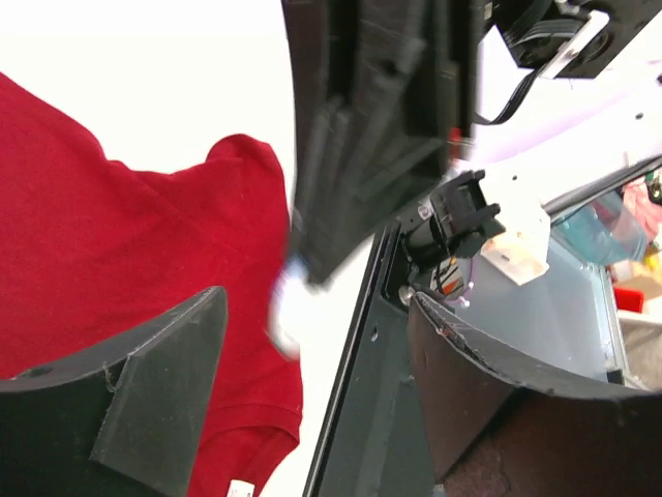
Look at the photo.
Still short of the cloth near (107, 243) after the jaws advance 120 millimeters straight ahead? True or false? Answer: true
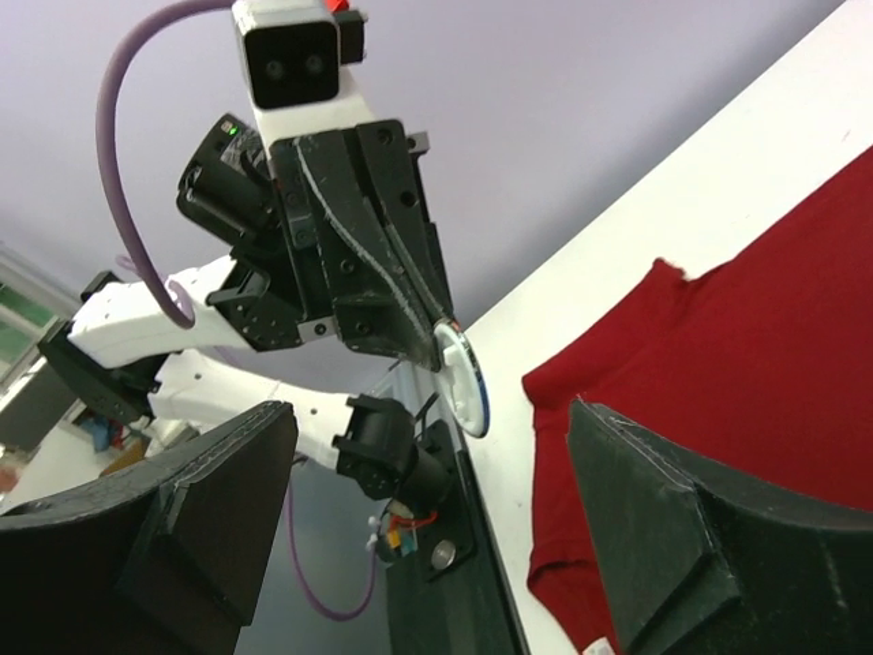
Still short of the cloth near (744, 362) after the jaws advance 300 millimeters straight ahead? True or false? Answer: false
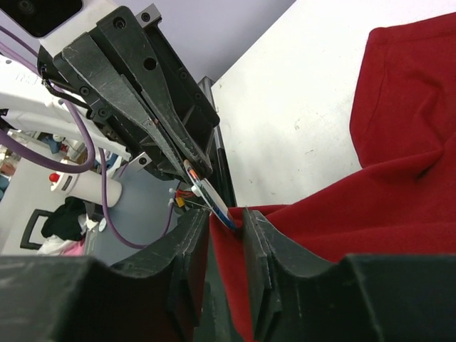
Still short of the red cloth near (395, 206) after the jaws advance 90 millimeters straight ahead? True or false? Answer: false
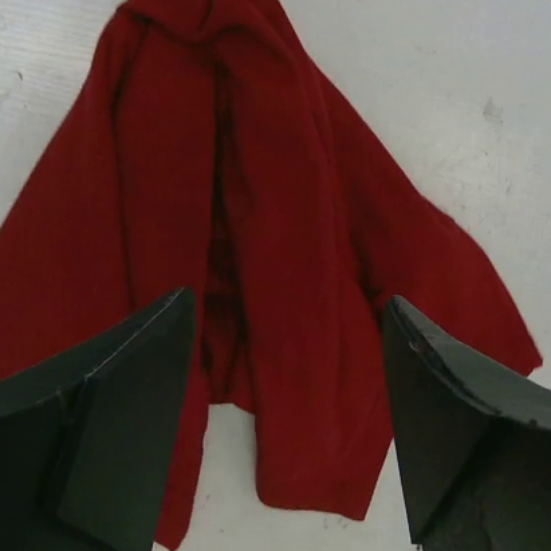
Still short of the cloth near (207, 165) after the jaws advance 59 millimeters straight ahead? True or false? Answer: true
